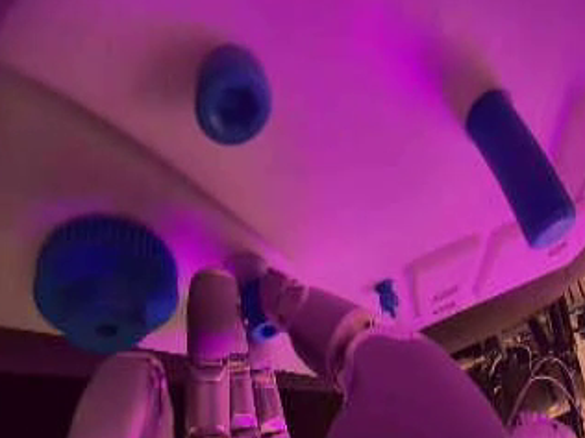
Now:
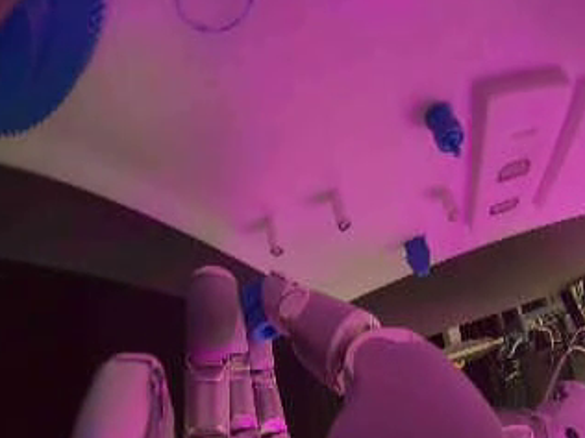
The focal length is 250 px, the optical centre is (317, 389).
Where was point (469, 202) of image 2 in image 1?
[416, 309]
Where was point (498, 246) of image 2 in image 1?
[451, 318]
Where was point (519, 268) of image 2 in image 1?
[476, 323]
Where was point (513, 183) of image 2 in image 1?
[449, 296]
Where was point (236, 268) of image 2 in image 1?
hidden
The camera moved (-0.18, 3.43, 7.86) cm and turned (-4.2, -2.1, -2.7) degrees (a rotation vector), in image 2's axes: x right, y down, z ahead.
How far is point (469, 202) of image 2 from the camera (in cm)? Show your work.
Match in image 1: (416, 309)
Lens distortion: too large to triangulate
Depth ≈ 14.2 cm
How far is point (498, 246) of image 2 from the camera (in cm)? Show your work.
Match in image 1: (451, 318)
Lens distortion: too large to triangulate
Depth ≈ 20.9 cm
